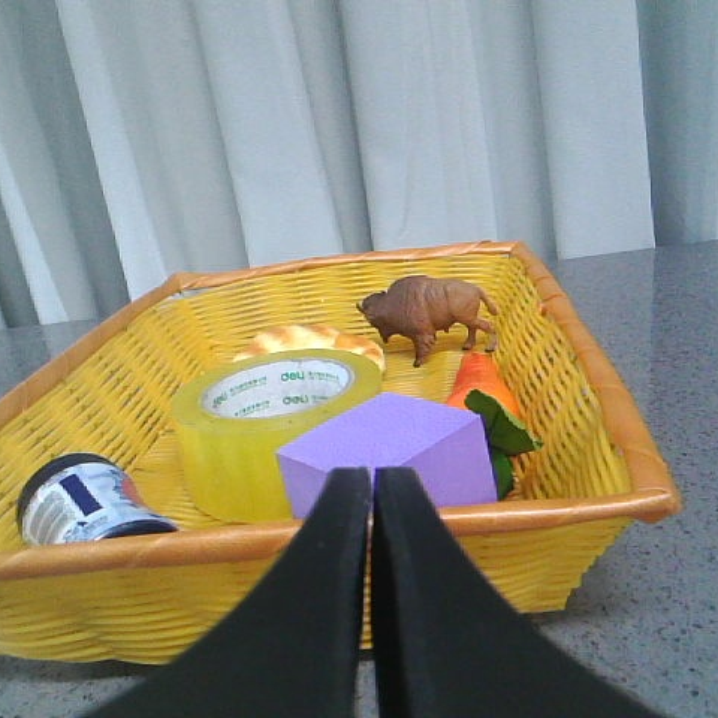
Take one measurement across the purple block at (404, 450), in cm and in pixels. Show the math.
True span ≈ 7.8 cm
Opposite edges: (279, 460), (486, 444)
Span in the image = sqrt((486 - 279)^2 + (460 - 444)^2) = 208 px
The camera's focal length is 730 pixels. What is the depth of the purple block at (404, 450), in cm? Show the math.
Distance = focal length * true span / span in the image = 730 * 7.8 / 208 = 27.4 cm
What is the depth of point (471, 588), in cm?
7.8
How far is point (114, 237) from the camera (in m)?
0.778
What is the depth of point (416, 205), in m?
0.720
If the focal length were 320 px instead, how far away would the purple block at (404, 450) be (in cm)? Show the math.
Distance = focal length * true span / span in the image = 320 * 7.8 / 208 = 12.0 cm
